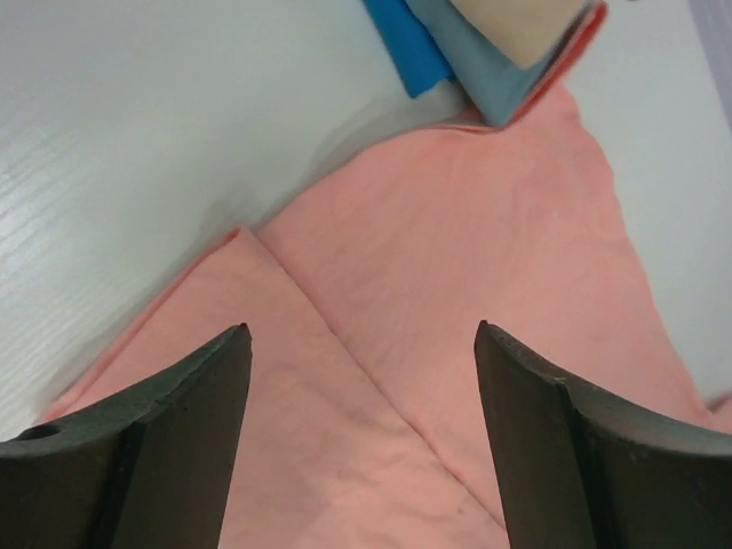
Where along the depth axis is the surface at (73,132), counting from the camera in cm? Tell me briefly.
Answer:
I'd estimate 19 centimetres.
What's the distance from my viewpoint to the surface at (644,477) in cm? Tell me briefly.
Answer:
Maybe 6 centimetres.
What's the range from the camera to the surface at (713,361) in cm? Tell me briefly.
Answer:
Approximately 45 centimetres.
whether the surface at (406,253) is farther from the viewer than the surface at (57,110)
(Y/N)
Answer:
Y
